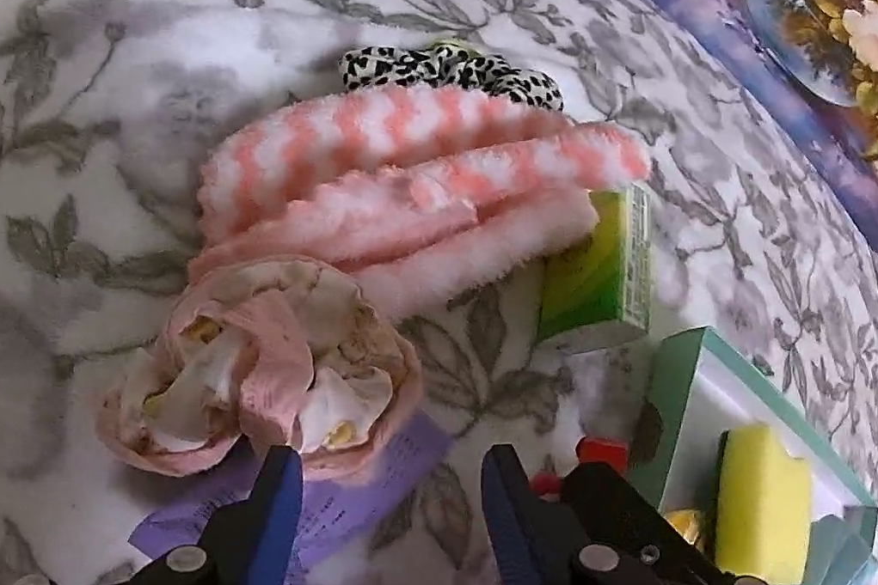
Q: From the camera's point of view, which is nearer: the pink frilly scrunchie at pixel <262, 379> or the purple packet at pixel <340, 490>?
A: The pink frilly scrunchie is in front.
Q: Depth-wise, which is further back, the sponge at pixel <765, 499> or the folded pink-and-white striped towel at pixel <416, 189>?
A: The sponge sits farther back.
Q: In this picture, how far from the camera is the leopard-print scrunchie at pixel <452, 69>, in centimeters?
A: The depth is 20.5cm.
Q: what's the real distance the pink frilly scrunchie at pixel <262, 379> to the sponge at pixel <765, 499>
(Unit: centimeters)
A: Straight line: 21.7cm.
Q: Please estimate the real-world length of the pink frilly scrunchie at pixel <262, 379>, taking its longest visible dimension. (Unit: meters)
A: I'd say 0.083m.
